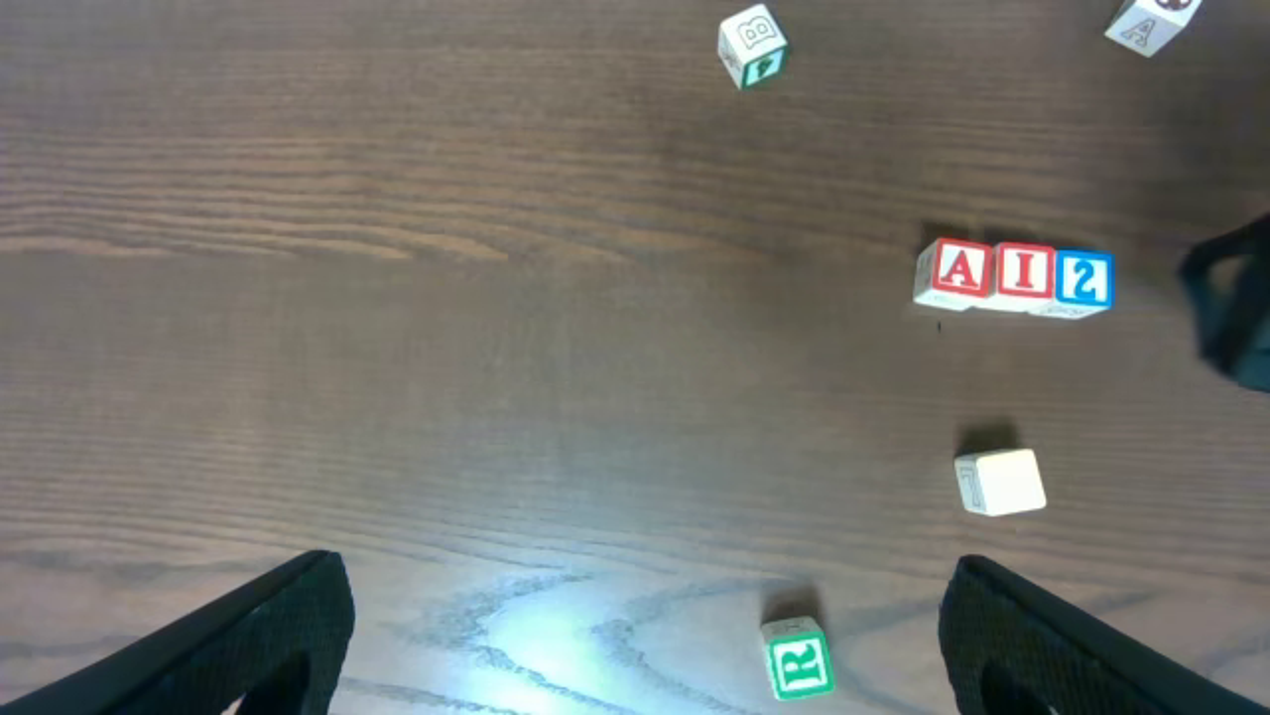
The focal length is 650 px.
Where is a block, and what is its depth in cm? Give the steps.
Location: (999, 475)
Opposite edges: (994, 450), (1005, 513)
Apparent size = sqrt((1005 - 994)**2 + (513 - 450)**2) = 64 px
Real size ~ 3.2 cm
Depth = focal length * real size / apparent size = 650 * 3.2 / 64 = 32.5 cm
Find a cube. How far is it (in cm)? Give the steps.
Location: (800, 666)
Opposite edges: (768, 664), (828, 652)
Apparent size = sqrt((828 - 768)**2 + (664 - 652)**2) = 61 px
Real size ~ 3.0 cm
Depth = focal length * real size / apparent size = 650 * 3.0 / 61 = 32.0 cm
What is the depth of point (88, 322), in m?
0.404
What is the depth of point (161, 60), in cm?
43.0
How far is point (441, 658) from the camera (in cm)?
36.1
